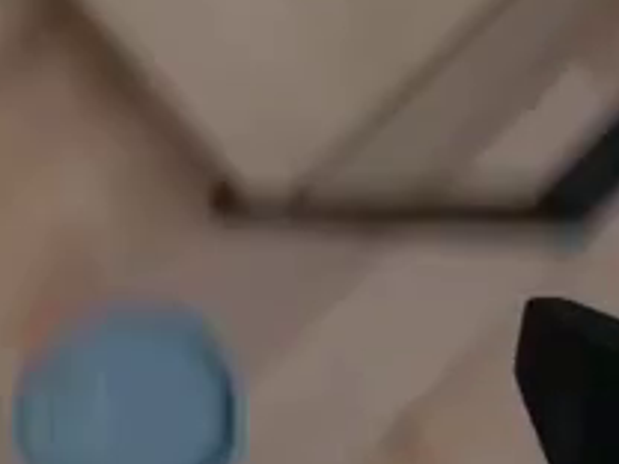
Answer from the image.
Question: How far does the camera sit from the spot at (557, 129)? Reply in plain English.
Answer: 37.1 centimeters, roughly.

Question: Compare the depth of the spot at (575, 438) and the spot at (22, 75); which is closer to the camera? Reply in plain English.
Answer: I'd say the spot at (575, 438).

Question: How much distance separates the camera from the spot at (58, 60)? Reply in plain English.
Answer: Somewhere near 30.2 centimeters.

